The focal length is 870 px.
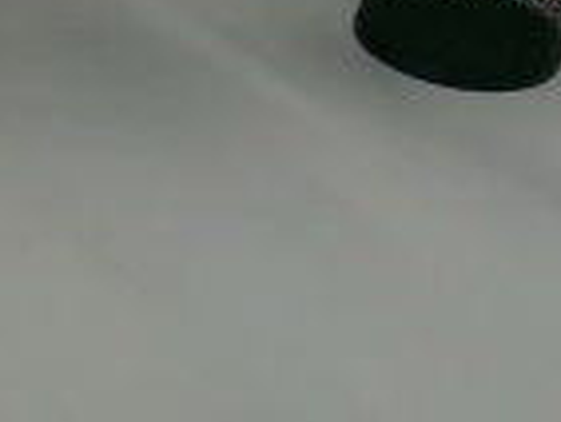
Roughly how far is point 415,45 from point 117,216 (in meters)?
0.139

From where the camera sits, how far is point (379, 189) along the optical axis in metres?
0.266

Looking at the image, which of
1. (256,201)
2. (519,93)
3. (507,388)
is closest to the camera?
(507,388)

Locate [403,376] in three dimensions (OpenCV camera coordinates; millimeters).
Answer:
(29, 39, 203)

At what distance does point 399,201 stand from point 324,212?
0.082 ft

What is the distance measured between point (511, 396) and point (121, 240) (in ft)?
0.355

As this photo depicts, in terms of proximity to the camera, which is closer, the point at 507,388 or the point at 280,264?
the point at 507,388

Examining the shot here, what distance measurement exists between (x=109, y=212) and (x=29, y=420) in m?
0.076

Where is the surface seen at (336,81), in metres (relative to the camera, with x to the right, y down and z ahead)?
(0.020, -0.046, 0.318)

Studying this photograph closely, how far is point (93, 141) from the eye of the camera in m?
0.271

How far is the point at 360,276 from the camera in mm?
231

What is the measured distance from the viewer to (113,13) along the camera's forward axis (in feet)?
1.133

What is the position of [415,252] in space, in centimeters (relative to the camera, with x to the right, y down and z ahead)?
(3.8, 1.2, 24.2)

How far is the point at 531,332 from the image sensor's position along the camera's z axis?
0.221 meters

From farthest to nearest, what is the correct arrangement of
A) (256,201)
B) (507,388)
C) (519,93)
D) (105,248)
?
(519,93), (256,201), (105,248), (507,388)

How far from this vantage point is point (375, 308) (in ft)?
0.729

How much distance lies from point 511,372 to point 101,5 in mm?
224

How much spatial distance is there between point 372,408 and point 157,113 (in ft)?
0.446

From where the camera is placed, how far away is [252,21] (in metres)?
0.352

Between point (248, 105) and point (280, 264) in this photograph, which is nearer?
point (280, 264)

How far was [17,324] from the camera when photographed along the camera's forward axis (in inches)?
8.00

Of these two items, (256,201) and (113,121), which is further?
(113,121)

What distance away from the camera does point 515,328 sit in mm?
221
